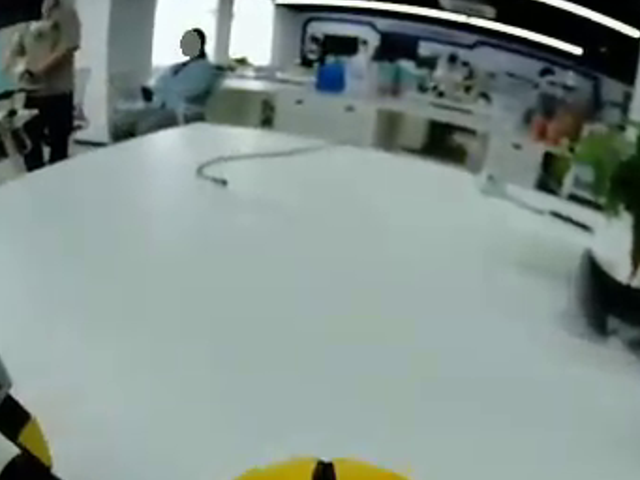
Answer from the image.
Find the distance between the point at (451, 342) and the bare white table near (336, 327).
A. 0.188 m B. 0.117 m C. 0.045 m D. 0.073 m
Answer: B
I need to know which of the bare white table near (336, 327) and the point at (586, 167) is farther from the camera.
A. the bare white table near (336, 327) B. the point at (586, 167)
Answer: B
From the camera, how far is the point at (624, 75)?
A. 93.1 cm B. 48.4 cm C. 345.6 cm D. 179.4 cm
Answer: C
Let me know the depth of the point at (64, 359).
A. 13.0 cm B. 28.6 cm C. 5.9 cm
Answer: B
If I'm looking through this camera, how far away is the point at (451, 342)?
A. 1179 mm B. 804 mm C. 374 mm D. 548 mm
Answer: C
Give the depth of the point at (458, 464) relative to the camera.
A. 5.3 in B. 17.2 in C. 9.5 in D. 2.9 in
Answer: C
